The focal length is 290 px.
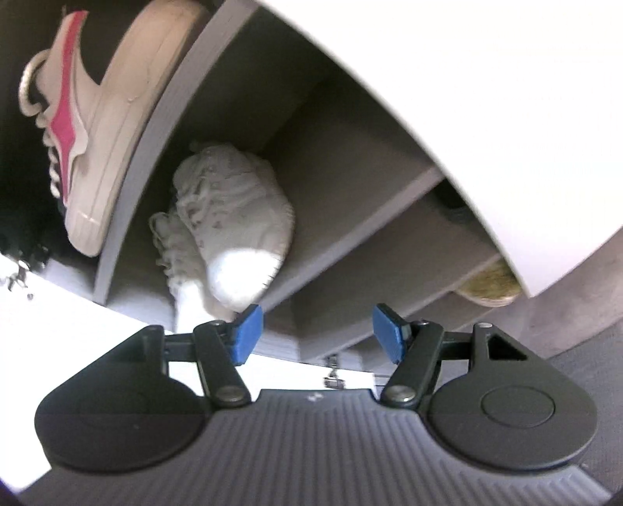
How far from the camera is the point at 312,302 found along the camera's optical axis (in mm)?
506

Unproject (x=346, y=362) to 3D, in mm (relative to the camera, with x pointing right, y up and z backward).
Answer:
(57, -211, -561)

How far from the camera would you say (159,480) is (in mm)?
34

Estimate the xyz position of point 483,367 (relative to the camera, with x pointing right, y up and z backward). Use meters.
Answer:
(0.044, -0.029, -0.064)

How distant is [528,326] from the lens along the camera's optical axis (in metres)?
0.51

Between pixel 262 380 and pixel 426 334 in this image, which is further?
pixel 262 380

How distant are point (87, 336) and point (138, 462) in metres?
0.33

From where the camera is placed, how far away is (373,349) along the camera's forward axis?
59.6 cm

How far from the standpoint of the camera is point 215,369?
6.8cm

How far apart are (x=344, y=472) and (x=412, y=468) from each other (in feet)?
0.04

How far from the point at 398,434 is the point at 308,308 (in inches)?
18.23

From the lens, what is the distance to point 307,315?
50.7 centimetres

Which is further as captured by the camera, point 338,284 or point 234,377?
point 338,284

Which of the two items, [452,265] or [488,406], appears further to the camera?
[452,265]

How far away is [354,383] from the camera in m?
0.55

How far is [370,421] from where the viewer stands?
5.2 cm

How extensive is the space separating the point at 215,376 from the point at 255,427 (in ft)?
0.07
